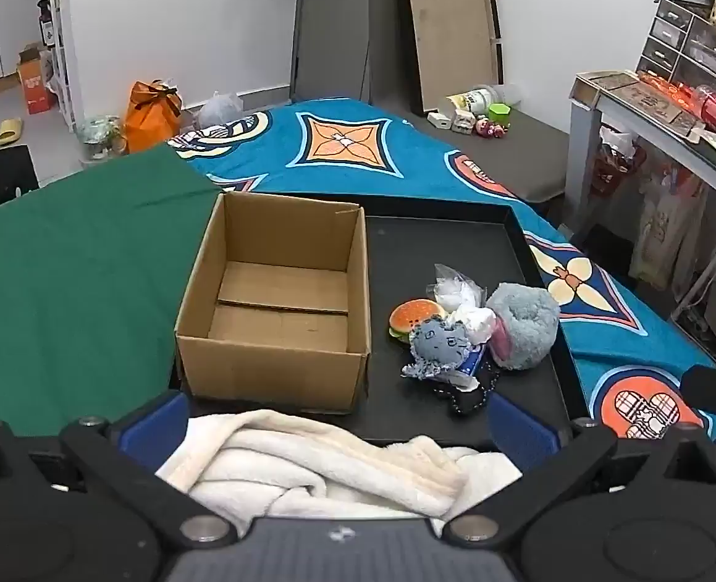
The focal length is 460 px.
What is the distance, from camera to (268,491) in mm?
278

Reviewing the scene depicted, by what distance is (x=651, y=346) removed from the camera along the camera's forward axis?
0.492m

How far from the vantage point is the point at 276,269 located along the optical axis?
0.494m

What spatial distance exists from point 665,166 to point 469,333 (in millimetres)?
666

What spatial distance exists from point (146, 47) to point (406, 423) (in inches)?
57.75

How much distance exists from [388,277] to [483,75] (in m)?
0.775

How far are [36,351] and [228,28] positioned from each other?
4.731 ft

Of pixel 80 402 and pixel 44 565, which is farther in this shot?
pixel 80 402

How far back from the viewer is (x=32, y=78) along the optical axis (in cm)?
145.1

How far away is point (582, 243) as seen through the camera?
0.942m

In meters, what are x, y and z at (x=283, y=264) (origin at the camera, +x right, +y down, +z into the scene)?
(-0.080, -0.028, 0.494)

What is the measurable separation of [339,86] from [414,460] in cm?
151.6

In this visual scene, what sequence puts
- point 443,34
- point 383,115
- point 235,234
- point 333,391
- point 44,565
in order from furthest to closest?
1. point 443,34
2. point 383,115
3. point 235,234
4. point 333,391
5. point 44,565

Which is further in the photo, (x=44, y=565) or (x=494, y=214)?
(x=494, y=214)

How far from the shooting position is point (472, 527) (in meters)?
0.062

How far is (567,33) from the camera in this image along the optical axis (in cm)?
86.7

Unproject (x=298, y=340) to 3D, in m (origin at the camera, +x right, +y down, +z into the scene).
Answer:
(-0.057, 0.047, 0.434)

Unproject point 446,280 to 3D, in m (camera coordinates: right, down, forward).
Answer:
(0.092, -0.011, 0.471)

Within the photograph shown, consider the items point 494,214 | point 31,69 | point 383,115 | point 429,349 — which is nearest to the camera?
point 429,349

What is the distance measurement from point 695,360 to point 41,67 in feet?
7.508

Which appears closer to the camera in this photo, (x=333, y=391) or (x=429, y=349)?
(x=333, y=391)

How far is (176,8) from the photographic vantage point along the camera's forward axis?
123.4 centimetres

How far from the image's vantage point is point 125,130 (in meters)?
1.291
